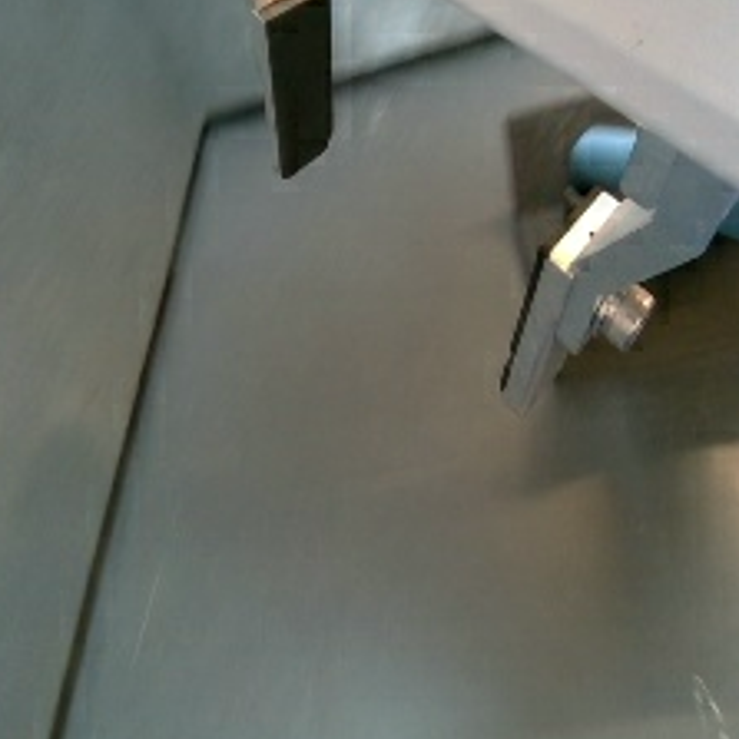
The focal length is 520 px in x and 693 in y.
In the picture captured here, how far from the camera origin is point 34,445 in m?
0.23

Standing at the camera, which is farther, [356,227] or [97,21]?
[97,21]

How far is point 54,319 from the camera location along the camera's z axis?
0.26 metres

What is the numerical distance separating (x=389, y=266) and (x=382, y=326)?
0.03 m

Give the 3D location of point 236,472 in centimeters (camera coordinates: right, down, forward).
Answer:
(-6.2, 3.6, 24.3)

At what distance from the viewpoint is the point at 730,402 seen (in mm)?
207

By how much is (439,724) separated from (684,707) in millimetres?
77

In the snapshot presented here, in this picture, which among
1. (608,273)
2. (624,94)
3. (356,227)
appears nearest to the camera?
(624,94)

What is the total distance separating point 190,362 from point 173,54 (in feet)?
0.70

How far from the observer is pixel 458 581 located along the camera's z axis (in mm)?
197

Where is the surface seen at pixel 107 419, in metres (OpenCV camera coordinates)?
(-0.129, 0.018, 0.255)

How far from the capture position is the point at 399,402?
24.2 cm

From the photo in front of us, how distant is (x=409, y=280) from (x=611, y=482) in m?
0.12

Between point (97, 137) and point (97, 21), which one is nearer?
point (97, 137)

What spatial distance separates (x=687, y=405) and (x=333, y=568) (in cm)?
15.2

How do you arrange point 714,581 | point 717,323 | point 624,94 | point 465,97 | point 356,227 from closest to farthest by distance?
1. point 624,94
2. point 714,581
3. point 717,323
4. point 356,227
5. point 465,97

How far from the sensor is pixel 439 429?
0.756 feet

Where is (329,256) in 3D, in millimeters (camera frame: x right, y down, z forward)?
(-23, -49, 298)

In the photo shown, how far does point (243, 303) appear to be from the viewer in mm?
296

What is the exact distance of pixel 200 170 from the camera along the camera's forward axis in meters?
0.37

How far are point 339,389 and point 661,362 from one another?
14.3 cm

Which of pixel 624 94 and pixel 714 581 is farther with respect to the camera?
pixel 714 581

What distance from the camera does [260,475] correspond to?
23.9 centimetres
